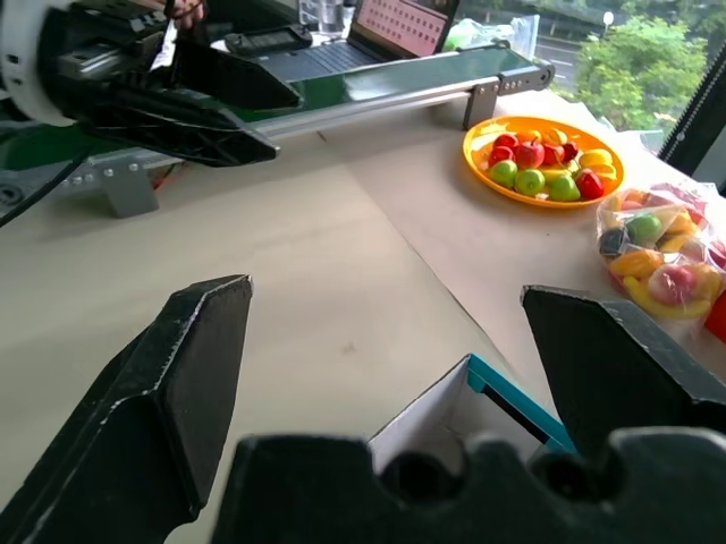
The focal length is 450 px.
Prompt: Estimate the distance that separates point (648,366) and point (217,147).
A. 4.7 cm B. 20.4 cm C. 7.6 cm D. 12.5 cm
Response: B

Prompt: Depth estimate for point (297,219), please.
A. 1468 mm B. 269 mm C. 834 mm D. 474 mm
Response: D

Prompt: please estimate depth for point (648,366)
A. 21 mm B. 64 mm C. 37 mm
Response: B

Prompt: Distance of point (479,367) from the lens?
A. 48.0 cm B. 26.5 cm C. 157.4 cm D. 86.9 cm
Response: B

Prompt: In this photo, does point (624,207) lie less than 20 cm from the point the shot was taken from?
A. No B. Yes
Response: A

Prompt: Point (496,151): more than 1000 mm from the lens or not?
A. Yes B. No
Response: B

